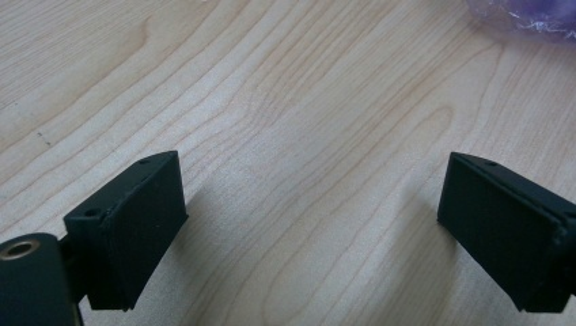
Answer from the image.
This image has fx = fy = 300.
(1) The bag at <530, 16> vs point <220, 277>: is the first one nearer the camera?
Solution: Nope.
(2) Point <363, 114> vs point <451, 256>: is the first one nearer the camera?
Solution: Nope.
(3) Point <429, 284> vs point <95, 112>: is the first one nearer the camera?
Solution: Yep.
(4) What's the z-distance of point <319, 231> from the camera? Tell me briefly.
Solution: In this image, the depth of point <319, 231> is roughly 10.0 centimetres.
